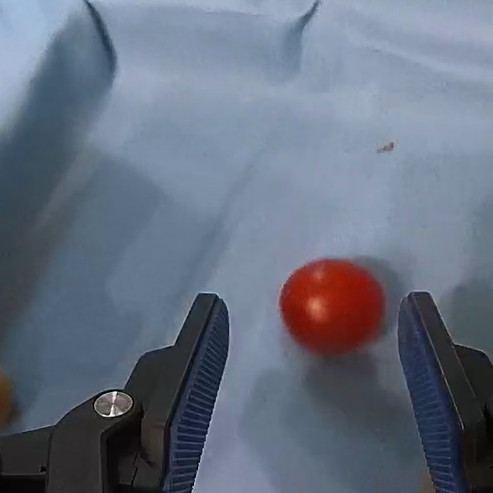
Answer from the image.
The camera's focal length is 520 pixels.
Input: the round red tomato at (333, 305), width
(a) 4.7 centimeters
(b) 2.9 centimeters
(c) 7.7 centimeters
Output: b
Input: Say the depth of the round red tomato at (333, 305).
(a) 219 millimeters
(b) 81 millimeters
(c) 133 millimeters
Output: c
